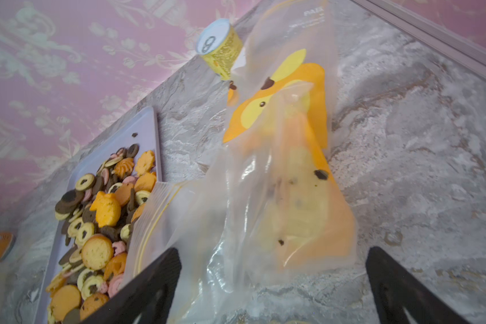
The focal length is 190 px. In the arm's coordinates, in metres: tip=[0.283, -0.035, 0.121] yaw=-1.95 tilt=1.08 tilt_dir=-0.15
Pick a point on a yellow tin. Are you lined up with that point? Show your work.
Yellow tin: at (220, 48)
Going straight down, the gripper lands at: (316, 270)
Error right in the picture ≈ -0.107 m
Error up in the picture ≈ 0.288 m
Picture right, in the arm's axes = (cos(yaw), sin(yaw)) = (cos(-1.95), sin(-1.95)) = (-0.370, -0.929)
Picture up, in the arm's axes = (-sin(yaw), cos(yaw)) = (0.929, -0.370)
Move = error right · picture right + error up · picture up = -0.107 · (-0.370, -0.929) + 0.288 · (0.929, -0.370) = (0.307, -0.007) m
New position = tip + move = (0.283, -0.035) + (0.307, -0.007) = (0.590, -0.042) m
Length of the move = √(0.307² + (-0.007)²) = 0.307 m
Lined up (within 0.02 m)? 0.307 ≥ 0.02, so no
